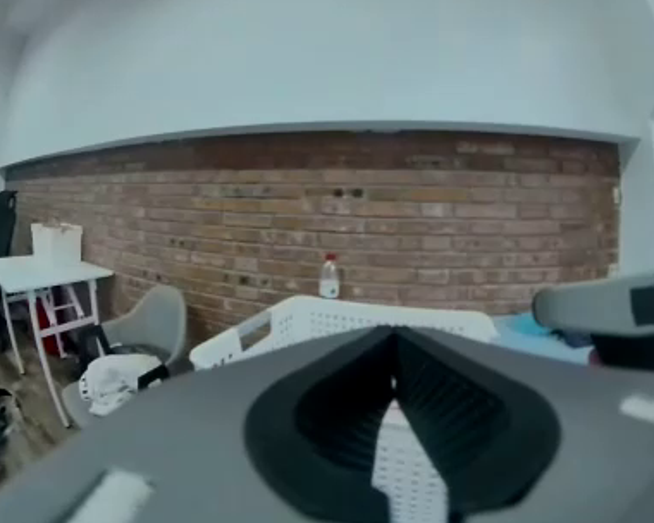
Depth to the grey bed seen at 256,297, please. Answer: no grey bed in this image
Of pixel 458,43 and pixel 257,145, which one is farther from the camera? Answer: pixel 257,145
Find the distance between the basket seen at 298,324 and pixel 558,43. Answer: around 46.8 in
